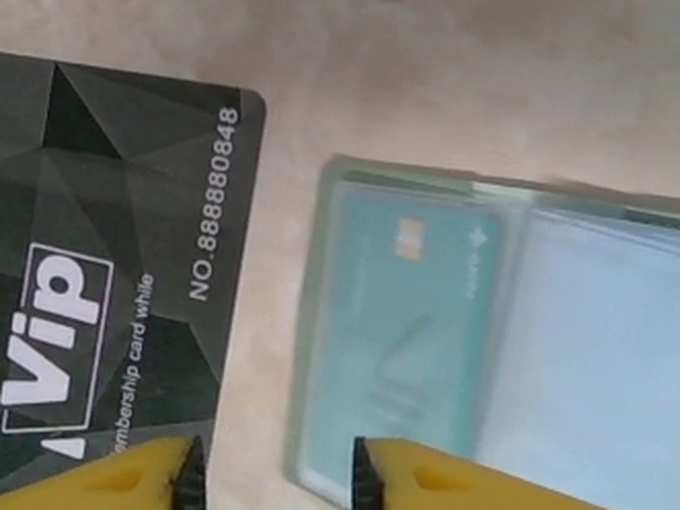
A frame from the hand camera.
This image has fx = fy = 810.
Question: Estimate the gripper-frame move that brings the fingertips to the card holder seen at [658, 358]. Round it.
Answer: 8 centimetres right, 4 centimetres down, 7 centimetres forward

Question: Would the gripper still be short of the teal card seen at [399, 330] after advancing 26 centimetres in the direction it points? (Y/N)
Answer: N

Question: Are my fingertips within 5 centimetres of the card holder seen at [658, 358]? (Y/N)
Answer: N

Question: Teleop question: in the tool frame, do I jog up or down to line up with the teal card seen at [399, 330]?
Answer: down

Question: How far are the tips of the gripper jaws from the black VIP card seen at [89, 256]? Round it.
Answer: about 4 centimetres

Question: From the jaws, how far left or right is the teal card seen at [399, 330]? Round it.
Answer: 3 centimetres right

